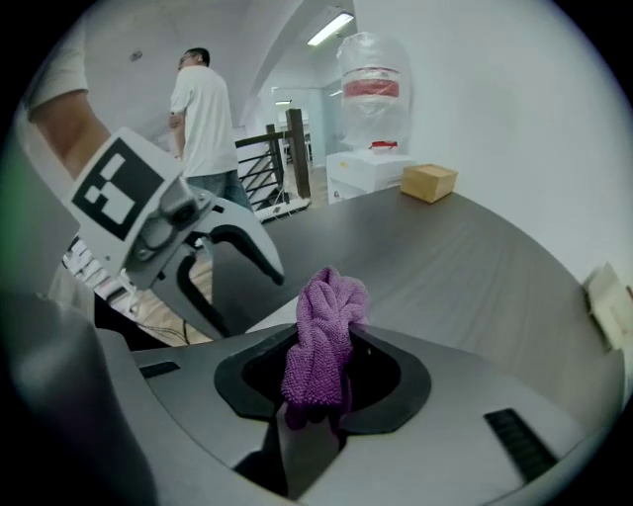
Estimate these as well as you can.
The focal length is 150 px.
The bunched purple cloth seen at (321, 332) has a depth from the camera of 8.6 cm.
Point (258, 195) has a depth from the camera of 240.3 cm.
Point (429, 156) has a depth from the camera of 47.2 cm.
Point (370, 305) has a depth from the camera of 17.2 cm.
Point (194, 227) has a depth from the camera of 10.7 cm.
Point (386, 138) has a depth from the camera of 44.7 cm.
